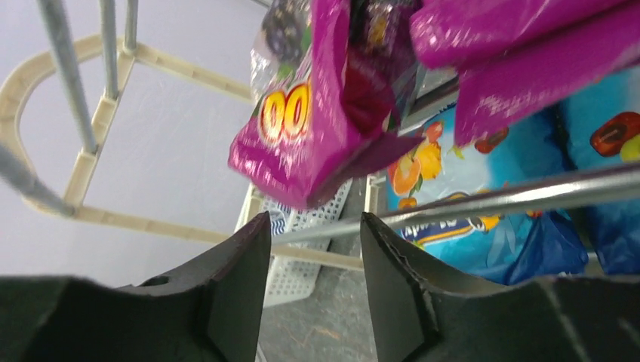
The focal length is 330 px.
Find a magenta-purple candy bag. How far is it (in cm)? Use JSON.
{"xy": [518, 83], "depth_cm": 7.4}
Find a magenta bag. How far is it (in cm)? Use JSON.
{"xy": [318, 139], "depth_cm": 11.4}
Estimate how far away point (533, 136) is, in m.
0.23
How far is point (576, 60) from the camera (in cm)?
6.5
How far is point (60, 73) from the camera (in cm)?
16.6
